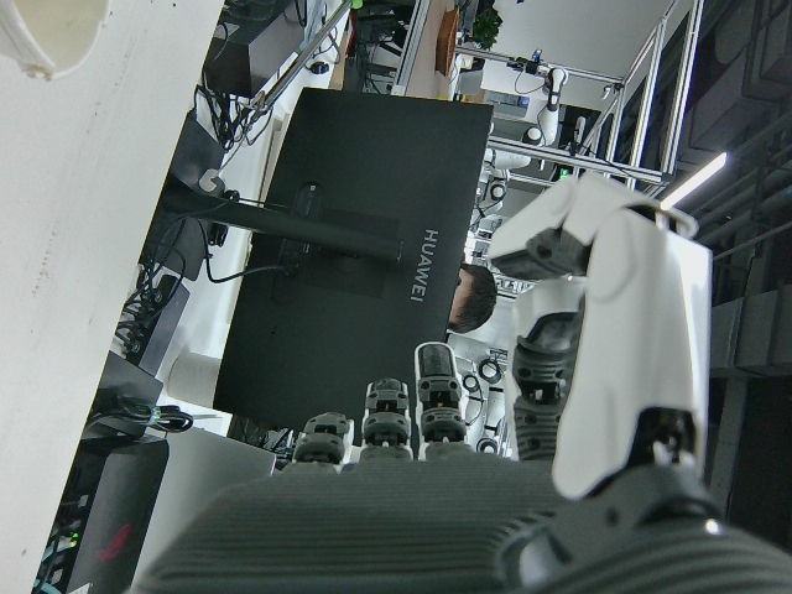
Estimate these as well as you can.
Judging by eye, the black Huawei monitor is 84.4 cm from the camera.
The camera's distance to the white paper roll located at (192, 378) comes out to 94.1 cm.
